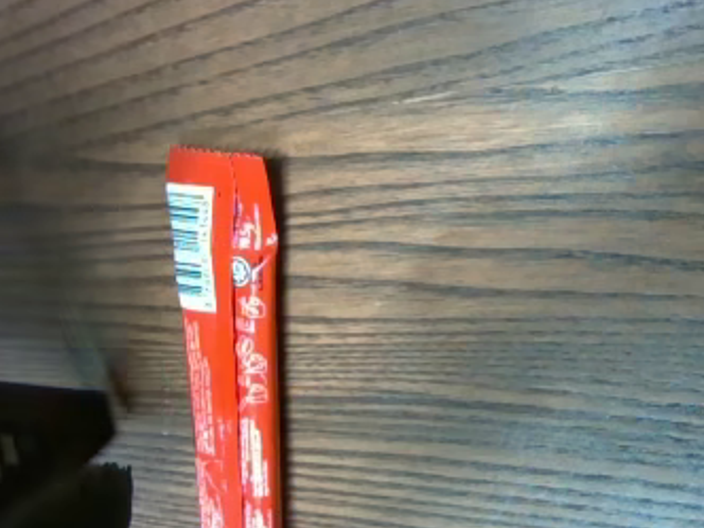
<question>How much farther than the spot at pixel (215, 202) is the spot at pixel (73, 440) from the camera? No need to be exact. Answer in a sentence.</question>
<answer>Depth difference is 0.03 m.</answer>
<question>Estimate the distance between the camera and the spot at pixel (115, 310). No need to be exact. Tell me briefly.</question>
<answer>Approximately 0.22 m.</answer>
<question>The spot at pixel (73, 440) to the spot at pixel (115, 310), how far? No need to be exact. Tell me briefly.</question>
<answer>About 0.04 m, straight-line.</answer>
